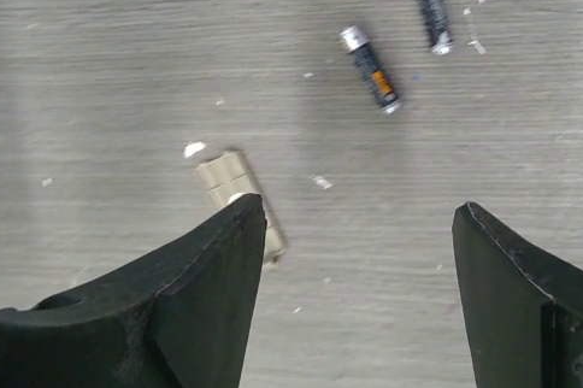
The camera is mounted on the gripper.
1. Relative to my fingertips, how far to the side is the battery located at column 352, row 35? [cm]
0.4 cm to the left
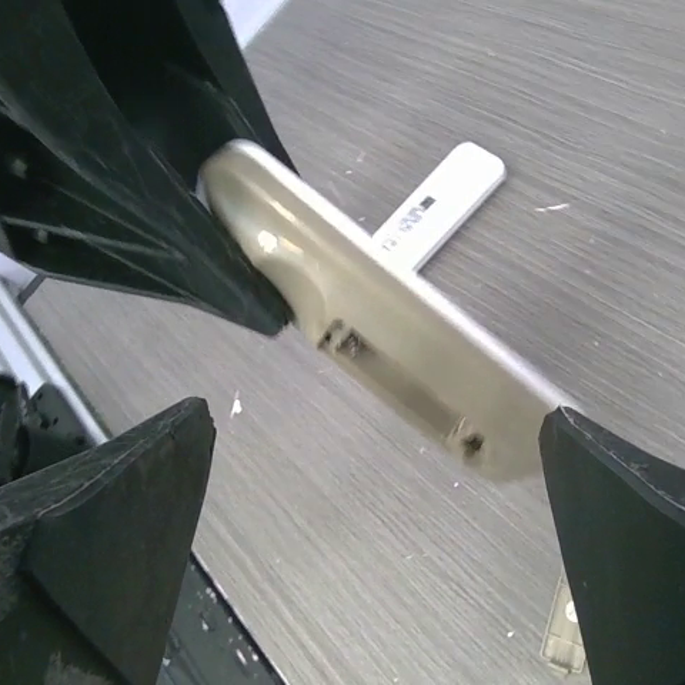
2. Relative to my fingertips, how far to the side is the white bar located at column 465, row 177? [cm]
6.2 cm to the right
